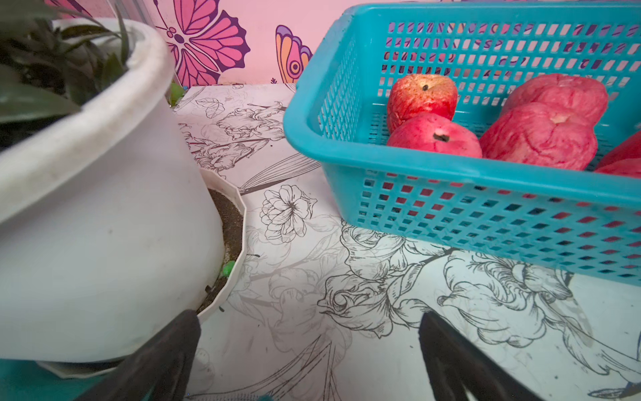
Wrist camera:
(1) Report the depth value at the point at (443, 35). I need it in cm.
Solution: Around 25.5 cm
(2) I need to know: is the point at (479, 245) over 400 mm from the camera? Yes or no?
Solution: No
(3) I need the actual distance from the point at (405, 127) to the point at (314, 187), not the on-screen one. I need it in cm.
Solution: Around 9.9 cm
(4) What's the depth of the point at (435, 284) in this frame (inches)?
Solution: Around 6.5 in
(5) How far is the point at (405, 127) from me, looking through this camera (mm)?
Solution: Around 173 mm
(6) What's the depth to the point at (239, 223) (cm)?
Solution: Around 20.0 cm
